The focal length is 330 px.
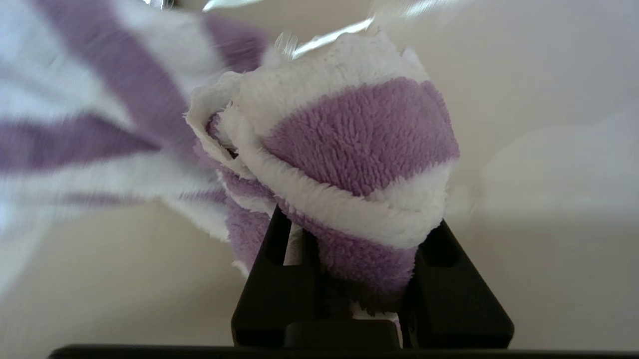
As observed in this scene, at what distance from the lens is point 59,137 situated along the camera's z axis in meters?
0.19

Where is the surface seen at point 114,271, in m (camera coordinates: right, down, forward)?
(-0.128, 0.054, 0.198)

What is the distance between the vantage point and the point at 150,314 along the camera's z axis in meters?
0.20

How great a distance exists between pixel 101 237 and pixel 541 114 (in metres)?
0.27

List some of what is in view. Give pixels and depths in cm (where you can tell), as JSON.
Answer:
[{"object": "towel", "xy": [349, 145]}, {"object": "sink basin", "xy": [549, 125], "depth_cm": 18.5}]

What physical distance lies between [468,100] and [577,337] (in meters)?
0.15

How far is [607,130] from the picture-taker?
18.1 cm

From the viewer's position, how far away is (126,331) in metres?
0.20

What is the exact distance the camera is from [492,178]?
0.18 metres

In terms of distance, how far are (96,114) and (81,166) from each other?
0.03 m

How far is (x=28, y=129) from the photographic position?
0.598 feet

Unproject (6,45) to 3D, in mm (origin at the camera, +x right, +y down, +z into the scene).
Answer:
(-167, -74, 171)

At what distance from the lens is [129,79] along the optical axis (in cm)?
17.9

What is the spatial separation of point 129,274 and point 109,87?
0.11 m

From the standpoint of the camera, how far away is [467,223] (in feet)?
0.60
